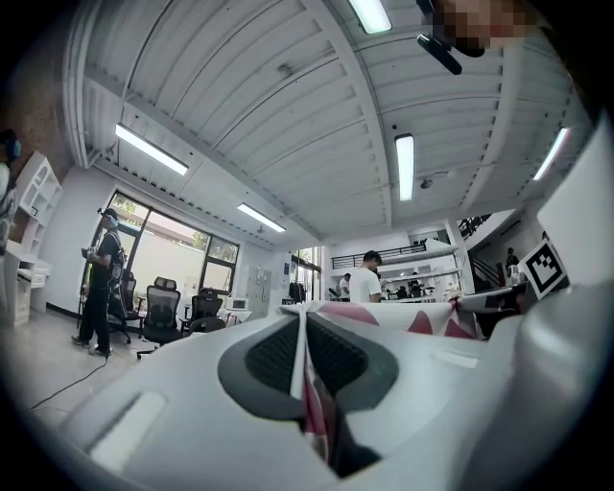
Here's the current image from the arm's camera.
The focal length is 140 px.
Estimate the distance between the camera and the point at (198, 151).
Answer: 4.8 feet
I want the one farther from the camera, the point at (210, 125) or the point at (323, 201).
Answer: the point at (323, 201)
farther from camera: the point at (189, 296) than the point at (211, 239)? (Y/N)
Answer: N
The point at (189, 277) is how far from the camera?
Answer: 8.5 feet
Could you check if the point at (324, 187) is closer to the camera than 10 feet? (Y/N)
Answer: Y
